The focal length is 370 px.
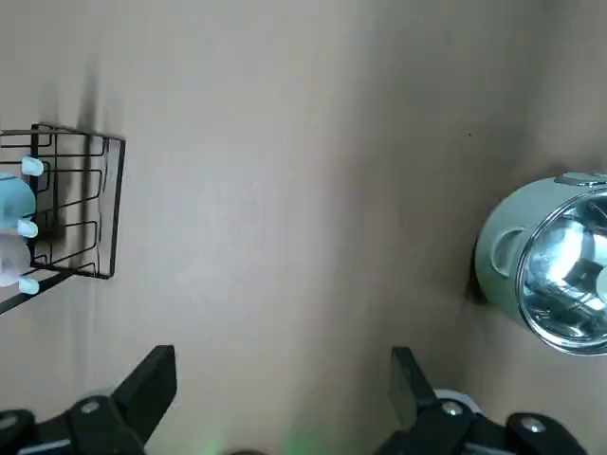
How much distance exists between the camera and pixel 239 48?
1.783 ft

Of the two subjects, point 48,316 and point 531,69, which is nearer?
point 531,69

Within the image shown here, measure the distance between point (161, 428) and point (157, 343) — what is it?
0.571ft

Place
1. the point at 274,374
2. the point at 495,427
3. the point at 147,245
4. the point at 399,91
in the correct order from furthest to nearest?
the point at 274,374 > the point at 147,245 > the point at 399,91 > the point at 495,427

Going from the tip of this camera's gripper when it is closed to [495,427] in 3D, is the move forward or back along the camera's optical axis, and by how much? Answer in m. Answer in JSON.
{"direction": "back", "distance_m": 0.060}

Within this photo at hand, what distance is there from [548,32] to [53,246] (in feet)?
2.78

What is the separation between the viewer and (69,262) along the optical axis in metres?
0.60

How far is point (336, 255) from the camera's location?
2.026ft

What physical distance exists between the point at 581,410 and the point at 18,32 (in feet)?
3.77

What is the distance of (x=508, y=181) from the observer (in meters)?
0.60

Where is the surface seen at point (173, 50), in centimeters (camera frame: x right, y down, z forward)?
(-19.5, -27.0, 54.0)

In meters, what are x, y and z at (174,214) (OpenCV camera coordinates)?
(-0.210, -0.029, 0.592)

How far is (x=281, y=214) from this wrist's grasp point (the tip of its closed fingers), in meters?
0.45

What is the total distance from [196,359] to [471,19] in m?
0.71

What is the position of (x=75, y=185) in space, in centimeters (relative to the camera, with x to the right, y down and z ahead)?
(-36.1, -7.5, 57.4)

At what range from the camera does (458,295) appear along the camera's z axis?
0.64 metres

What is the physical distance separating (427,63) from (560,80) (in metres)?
0.21

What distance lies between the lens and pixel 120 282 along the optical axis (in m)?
0.61

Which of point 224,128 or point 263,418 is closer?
point 224,128

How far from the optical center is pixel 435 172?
23.40 inches

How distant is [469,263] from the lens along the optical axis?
2.067 feet

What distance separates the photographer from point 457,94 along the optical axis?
56.9 cm

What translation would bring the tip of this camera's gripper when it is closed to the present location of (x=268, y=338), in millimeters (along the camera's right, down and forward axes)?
(-55, 136, 489)

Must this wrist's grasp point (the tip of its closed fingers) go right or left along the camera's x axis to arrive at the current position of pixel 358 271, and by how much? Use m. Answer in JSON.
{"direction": "right", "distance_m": 0.098}

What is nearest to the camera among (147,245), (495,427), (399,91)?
(495,427)

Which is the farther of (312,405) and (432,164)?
(312,405)

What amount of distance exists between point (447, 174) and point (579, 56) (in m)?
0.27
